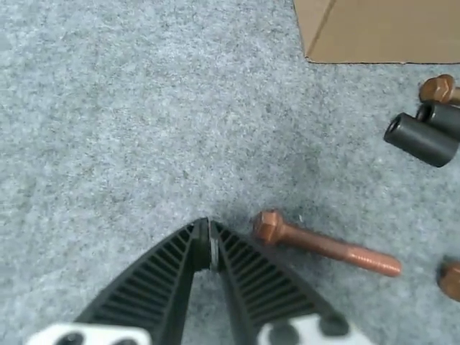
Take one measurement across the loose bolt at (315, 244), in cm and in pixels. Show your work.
Real size ≈ 7.4 cm
Edges: (254, 221), (395, 276)
Apparent size = √((395 - 254)² + (276 - 221)²) = 151 px
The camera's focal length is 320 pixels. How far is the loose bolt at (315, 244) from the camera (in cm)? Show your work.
Distance from the camera = focal length × real size / apparent size = 320 × 7.4 / 151 = 15.7 cm
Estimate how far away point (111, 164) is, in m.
0.170
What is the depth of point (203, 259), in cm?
11.6
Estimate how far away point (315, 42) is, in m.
0.196
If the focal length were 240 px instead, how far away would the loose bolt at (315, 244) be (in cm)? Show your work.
Distance from the camera = focal length × real size / apparent size = 240 × 7.4 / 151 = 11.8 cm
